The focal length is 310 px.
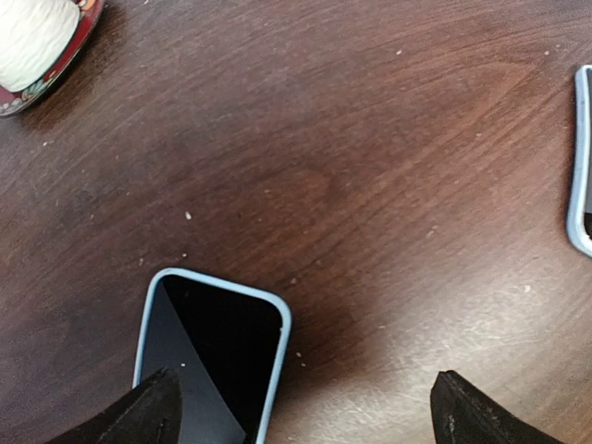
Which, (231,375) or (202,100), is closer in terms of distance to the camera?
(231,375)

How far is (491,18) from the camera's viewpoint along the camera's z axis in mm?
169

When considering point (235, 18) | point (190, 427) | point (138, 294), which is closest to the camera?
point (190, 427)

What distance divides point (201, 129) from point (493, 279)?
185 mm

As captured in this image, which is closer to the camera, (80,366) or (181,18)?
(80,366)

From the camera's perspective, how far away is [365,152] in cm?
16.0

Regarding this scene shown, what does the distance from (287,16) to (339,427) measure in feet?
0.83

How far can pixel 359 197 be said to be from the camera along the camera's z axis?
0.16 m

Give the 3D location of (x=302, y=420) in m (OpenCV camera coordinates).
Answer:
(-0.001, 0.099, 0.144)

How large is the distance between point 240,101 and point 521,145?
6.80 inches

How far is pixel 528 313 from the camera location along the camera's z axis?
142mm

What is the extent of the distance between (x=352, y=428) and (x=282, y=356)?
58 millimetres

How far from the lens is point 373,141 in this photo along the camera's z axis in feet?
0.53

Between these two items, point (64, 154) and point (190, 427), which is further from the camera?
point (64, 154)

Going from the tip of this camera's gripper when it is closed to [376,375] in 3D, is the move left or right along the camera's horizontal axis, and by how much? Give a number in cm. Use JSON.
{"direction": "right", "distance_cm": 3.6}

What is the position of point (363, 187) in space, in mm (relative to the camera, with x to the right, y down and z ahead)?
(31, -23, 158)

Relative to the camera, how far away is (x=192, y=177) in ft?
0.54

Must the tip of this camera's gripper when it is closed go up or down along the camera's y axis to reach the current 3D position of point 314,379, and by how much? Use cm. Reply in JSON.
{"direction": "down", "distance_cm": 2.2}

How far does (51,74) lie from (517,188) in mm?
350

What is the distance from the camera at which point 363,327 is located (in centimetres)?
14.9

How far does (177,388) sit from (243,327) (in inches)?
2.02

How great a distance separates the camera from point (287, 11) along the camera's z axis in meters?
0.18

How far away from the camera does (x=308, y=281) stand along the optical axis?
0.15m

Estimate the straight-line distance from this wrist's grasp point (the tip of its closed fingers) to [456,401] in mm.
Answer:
47

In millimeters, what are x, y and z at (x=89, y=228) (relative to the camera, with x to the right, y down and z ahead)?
(-137, -2, 166)

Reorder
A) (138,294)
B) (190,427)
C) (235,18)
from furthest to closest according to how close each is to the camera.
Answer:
(235,18), (138,294), (190,427)

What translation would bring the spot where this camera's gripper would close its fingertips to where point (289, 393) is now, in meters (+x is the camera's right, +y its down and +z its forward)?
(-0.009, 0.031, 0.053)
